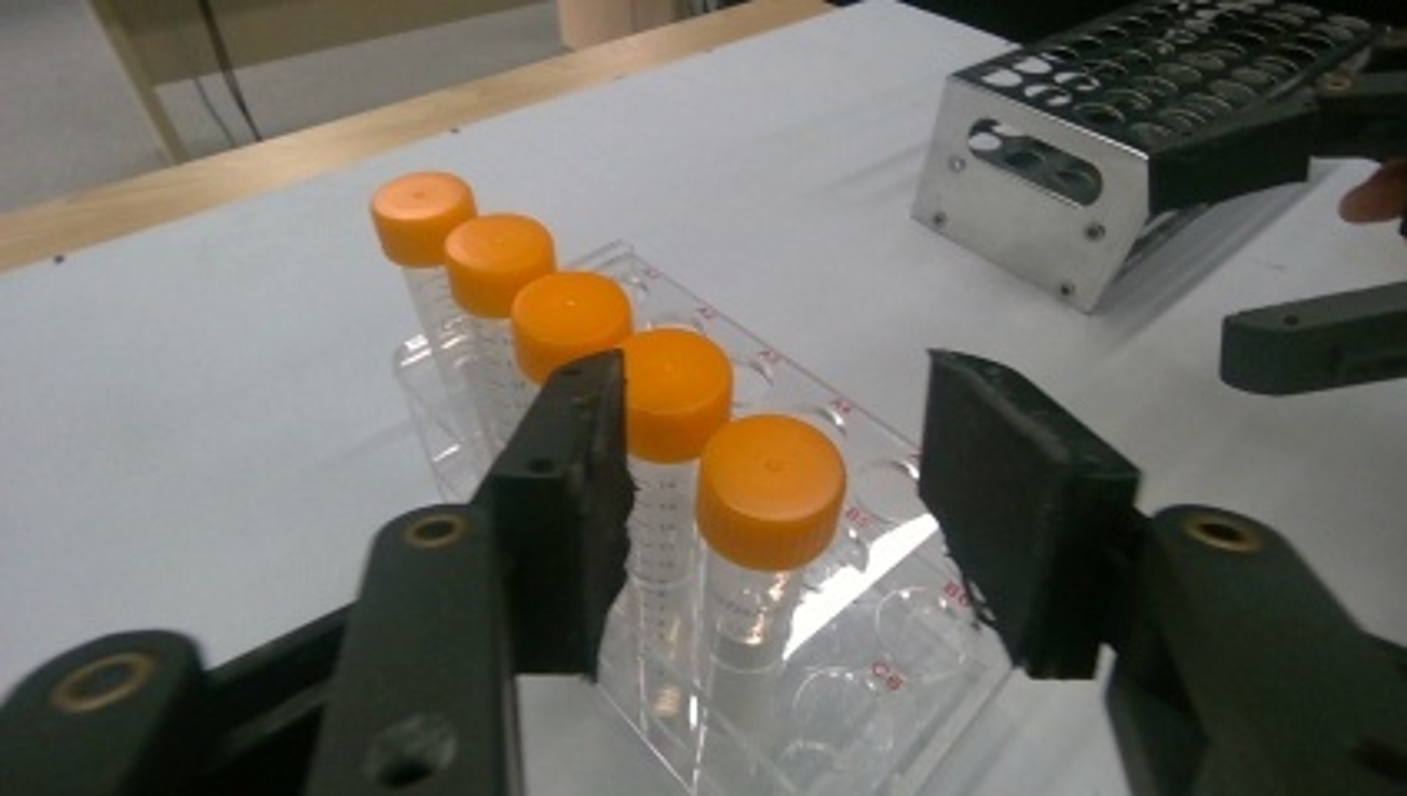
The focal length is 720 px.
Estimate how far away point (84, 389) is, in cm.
27.1
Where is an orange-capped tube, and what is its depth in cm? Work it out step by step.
Pixel: (572, 323)
Opposite edges: (515, 344), (622, 290)
Apparent size = sqrt((622 - 515)^2 + (344 - 290)^2) = 120 px
Actual size ≈ 2.1 cm
Distance from the camera = focal length * actual size / apparent size = 720 * 2.1 / 120 = 12.6 cm
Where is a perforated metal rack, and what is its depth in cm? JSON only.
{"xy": [1053, 190], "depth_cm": 30.6}
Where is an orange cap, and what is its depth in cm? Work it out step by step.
Pixel: (768, 465)
Opposite edges: (771, 416), (771, 568)
Apparent size = 568 - 416 = 152 px
Actual size ≈ 2.2 cm
Distance from the camera = focal length * actual size / apparent size = 720 * 2.2 / 152 = 10.4 cm
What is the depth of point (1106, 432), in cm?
27.0
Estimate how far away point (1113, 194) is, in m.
0.287
